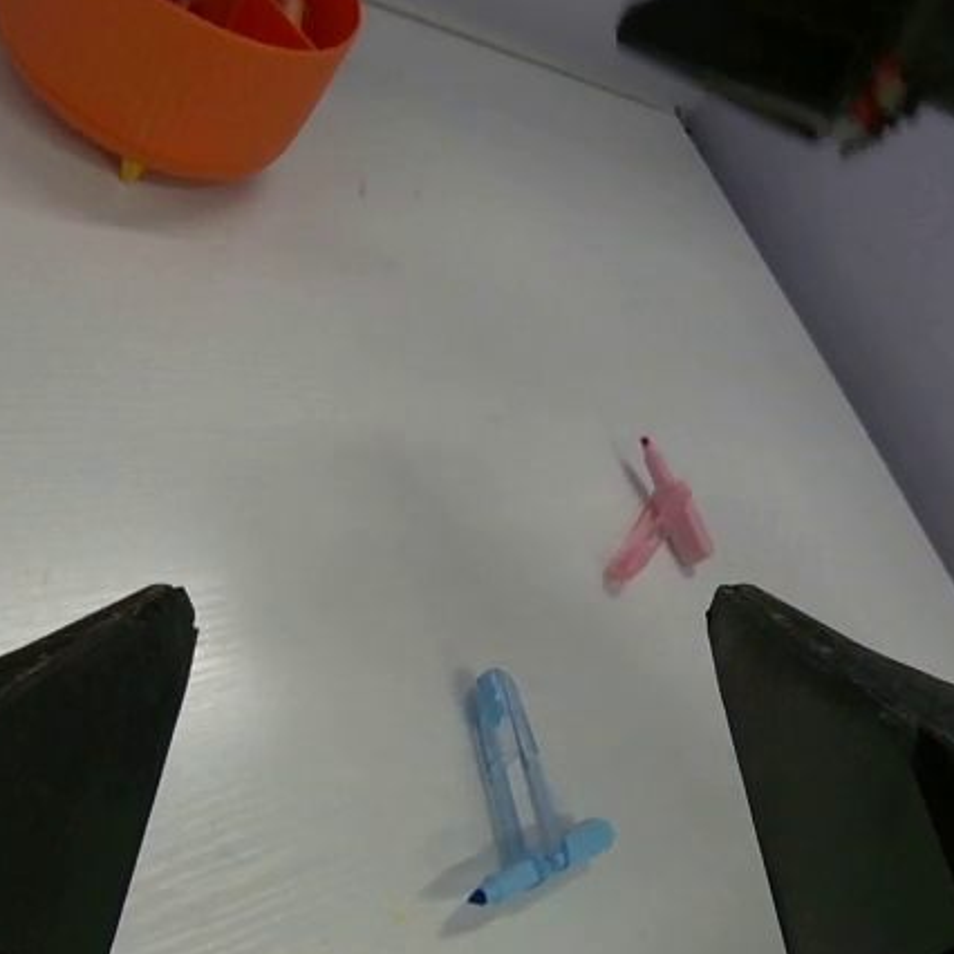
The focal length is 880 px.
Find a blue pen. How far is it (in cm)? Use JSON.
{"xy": [493, 706], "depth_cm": 36.6}
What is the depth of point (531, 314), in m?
0.543
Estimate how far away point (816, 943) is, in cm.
10.7
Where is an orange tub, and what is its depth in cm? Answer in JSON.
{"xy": [204, 92], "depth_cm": 36.4}
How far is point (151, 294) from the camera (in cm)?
38.0
